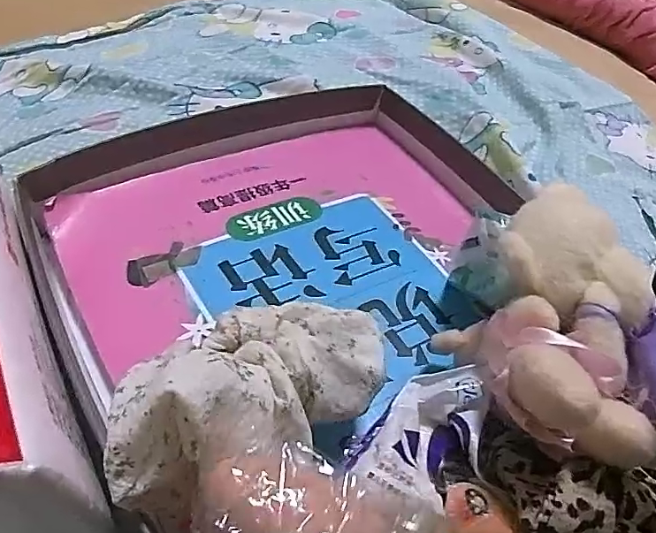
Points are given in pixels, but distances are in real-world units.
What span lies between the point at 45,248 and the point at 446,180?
21.8cm

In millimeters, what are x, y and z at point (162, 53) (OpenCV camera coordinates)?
(-131, -183, 412)

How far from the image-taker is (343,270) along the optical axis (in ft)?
0.829

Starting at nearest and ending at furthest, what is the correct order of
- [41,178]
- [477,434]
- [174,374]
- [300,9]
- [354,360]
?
[174,374] < [477,434] < [354,360] < [41,178] < [300,9]

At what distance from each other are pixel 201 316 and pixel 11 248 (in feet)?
0.275

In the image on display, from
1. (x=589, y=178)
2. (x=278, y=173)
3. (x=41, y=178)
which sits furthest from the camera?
(x=589, y=178)

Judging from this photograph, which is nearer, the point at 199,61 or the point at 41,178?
the point at 41,178

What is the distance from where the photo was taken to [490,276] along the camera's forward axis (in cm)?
21.7

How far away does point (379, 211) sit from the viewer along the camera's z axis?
0.943 feet

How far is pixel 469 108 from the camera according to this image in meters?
0.358

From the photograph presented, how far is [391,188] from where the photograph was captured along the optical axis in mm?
303

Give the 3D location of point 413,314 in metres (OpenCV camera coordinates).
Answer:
(0.038, 0.021, 0.242)

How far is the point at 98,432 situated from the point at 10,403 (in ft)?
0.194

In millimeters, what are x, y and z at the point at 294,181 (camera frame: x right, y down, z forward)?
(-17, -47, 293)

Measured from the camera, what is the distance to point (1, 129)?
12.87 inches

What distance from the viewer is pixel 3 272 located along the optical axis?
0.148 meters

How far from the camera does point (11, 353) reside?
0.122 meters

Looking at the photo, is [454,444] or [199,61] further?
[199,61]

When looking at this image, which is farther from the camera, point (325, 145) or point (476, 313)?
point (325, 145)

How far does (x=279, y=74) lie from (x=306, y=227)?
180mm

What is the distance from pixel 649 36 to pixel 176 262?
65.1cm

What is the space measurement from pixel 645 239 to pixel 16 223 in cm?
36.0

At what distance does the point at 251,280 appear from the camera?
240 millimetres
